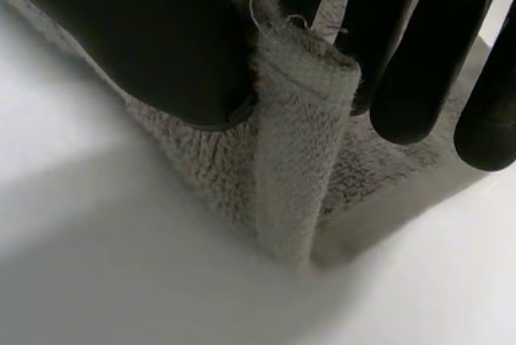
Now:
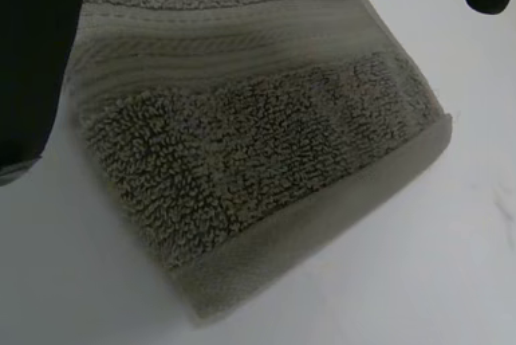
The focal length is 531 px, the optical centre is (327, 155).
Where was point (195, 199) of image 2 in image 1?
moved
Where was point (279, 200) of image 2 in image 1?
moved
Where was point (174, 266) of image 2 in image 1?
moved
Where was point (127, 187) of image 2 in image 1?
moved
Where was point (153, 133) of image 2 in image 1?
moved
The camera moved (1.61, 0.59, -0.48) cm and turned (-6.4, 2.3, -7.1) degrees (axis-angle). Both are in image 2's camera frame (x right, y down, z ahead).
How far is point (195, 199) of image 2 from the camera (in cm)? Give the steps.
Same point in image 1: it moved, so can't triangulate
Depth ~ 17.9 cm
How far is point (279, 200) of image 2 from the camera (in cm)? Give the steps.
Same point in image 1: it moved, so can't triangulate
Depth ~ 20.4 cm
